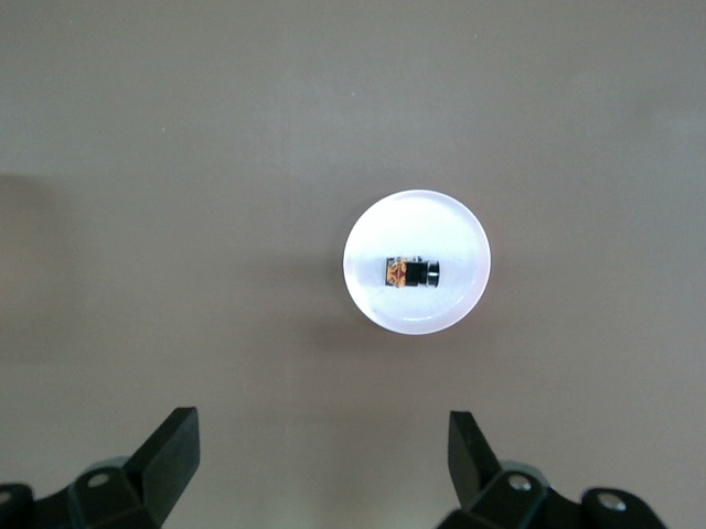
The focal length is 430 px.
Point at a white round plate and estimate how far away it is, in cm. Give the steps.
Position in the image: (427, 225)
Edges: (365, 314), (468, 211)
Size in pixels = √((468 − 365)² + (314 − 211)²) = 146 px
Real size ≈ 18.5 cm
Depth = focal length × real size / size in pixels = 430 × 18.5 / 146 = 54.5 cm
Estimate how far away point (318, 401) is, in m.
0.591
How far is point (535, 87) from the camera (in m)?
0.516
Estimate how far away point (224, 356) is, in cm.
58.3
